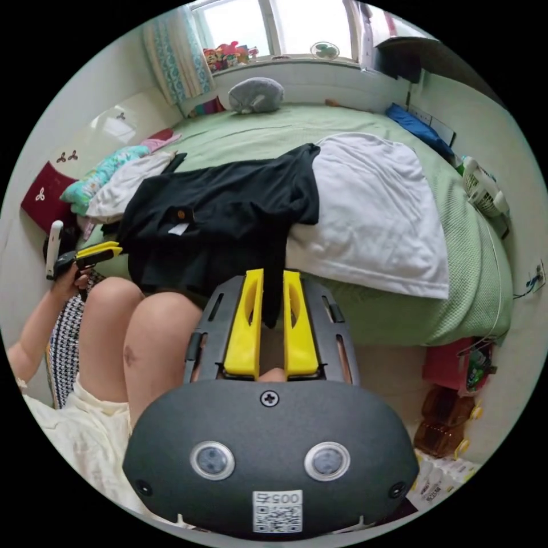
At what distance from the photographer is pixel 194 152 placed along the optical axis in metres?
0.548

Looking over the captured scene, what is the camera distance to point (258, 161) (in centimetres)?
37.7

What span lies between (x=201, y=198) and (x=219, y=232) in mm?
181

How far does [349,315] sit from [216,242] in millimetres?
279

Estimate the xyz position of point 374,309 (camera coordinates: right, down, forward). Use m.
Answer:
(0.171, 0.055, 0.246)

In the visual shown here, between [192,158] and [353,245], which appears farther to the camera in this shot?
[192,158]

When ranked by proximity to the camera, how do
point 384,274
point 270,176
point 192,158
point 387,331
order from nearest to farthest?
point 384,274, point 387,331, point 270,176, point 192,158

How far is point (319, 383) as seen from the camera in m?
0.048

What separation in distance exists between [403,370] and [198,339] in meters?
0.953

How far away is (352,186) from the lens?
23.4 cm

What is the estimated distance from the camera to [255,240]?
0.923ft

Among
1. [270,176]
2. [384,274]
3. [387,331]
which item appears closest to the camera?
[384,274]

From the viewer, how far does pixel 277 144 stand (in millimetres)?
468

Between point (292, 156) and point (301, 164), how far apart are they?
0.106 m

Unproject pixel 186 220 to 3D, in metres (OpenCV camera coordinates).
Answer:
(-0.201, -0.130, 0.314)

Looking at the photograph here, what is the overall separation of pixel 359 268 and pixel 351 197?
11.9 centimetres

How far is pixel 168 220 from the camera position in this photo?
12.53 inches

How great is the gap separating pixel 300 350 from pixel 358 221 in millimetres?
227

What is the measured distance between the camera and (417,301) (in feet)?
0.719

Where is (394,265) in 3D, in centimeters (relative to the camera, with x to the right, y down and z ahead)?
(18.3, -2.0, 20.7)

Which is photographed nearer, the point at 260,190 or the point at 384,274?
the point at 384,274

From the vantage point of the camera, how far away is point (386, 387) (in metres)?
0.557

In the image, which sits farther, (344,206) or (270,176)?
(270,176)
